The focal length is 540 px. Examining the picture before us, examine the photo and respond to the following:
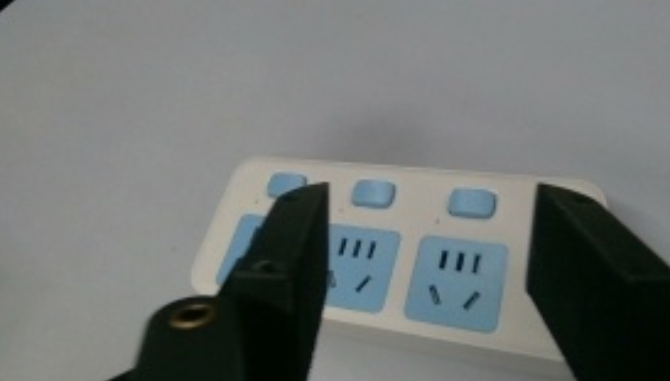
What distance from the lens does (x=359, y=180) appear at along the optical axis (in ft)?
0.753

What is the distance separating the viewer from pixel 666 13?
0.839ft

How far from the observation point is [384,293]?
20.2 centimetres

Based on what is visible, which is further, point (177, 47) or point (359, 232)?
point (177, 47)

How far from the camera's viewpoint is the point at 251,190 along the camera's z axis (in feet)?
0.819

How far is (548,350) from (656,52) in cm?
16.5

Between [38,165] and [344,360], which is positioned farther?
[38,165]

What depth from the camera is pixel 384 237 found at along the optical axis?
0.213 meters

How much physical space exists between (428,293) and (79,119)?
28.6 cm

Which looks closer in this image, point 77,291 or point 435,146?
point 435,146

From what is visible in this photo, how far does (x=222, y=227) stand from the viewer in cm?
24.4

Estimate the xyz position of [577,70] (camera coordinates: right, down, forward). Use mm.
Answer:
(121, -60, 256)

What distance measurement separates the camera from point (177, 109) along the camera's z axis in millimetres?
343

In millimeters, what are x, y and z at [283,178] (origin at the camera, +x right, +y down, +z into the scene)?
(-23, -6, 245)

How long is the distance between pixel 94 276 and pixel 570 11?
0.962 feet

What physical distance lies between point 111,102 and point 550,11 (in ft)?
0.938

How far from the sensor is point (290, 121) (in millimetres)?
305

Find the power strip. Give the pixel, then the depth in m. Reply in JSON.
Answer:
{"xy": [411, 259], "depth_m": 0.204}
